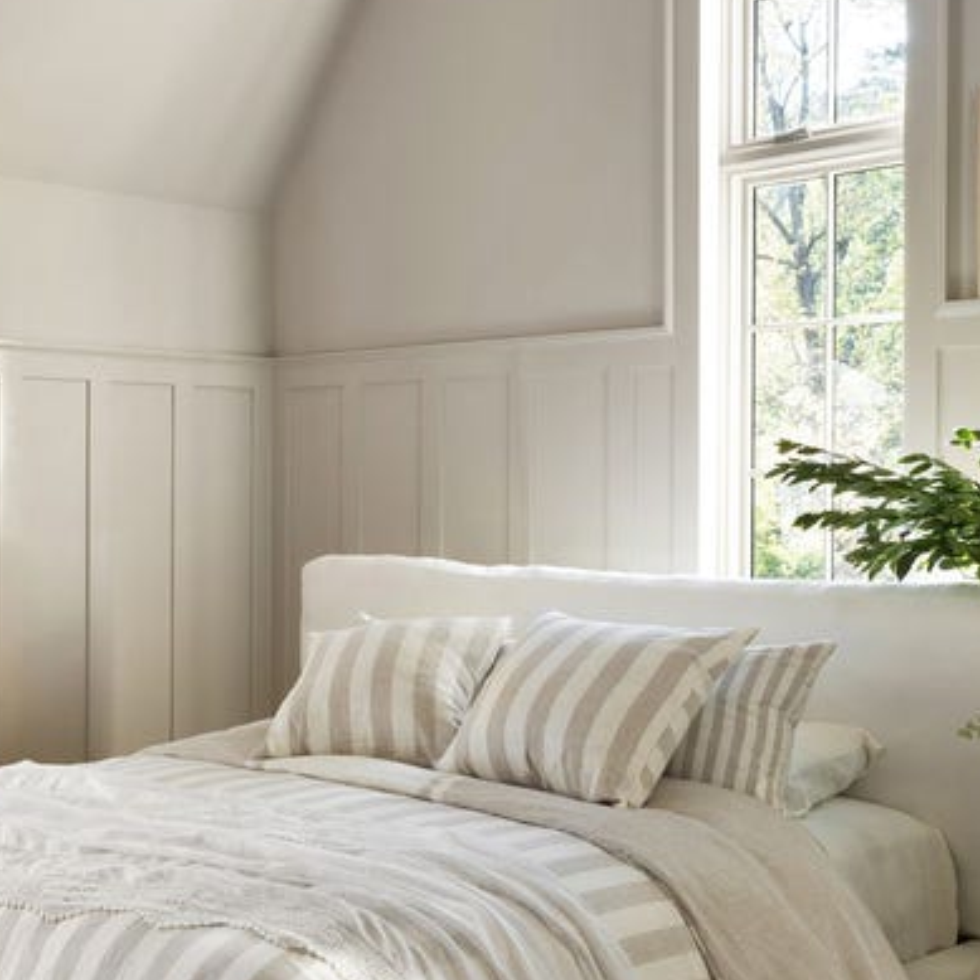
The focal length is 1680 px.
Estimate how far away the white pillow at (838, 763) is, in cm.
334.6
